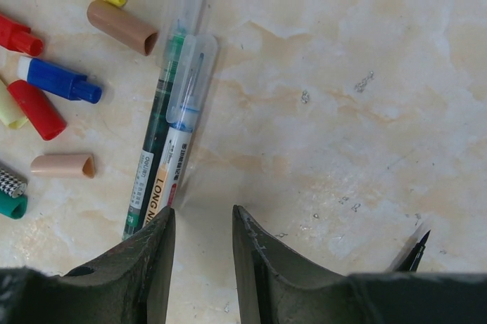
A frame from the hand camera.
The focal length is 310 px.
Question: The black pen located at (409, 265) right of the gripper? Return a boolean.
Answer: True

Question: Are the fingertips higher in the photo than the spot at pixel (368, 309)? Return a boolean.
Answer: True

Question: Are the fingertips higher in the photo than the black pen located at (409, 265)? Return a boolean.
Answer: True

